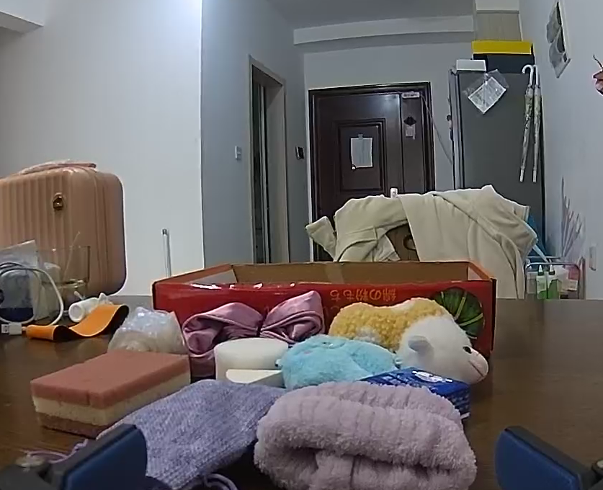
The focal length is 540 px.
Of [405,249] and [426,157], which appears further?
[426,157]

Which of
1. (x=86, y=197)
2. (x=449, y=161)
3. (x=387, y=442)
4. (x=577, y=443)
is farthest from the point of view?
(x=449, y=161)

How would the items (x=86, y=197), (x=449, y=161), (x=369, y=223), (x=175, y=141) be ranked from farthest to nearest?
(x=449, y=161) > (x=175, y=141) > (x=369, y=223) > (x=86, y=197)

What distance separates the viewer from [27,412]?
1.143 feet

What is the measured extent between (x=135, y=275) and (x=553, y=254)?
2494mm

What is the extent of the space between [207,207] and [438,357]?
2948mm

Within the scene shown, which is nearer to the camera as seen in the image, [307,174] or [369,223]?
[369,223]

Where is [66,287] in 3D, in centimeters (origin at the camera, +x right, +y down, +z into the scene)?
(-36.2, 5.9, 76.8)

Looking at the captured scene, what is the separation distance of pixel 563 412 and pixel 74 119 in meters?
3.62

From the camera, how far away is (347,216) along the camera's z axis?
1.42 meters

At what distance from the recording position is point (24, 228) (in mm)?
824

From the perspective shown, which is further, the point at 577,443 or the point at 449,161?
the point at 449,161

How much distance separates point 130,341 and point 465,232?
1049 mm

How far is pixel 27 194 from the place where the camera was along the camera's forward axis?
827mm

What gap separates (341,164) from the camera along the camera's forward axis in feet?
16.85

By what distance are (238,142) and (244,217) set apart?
1.762ft

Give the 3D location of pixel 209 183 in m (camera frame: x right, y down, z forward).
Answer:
(-0.559, -0.378, 3.219)

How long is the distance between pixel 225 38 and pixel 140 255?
1.54m

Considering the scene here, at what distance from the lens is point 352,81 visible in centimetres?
502.2

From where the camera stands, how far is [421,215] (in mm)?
1353

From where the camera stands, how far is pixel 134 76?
320.2 cm

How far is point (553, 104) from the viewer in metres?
2.54

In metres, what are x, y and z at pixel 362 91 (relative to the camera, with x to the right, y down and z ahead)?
(0.576, -1.493, 5.014)
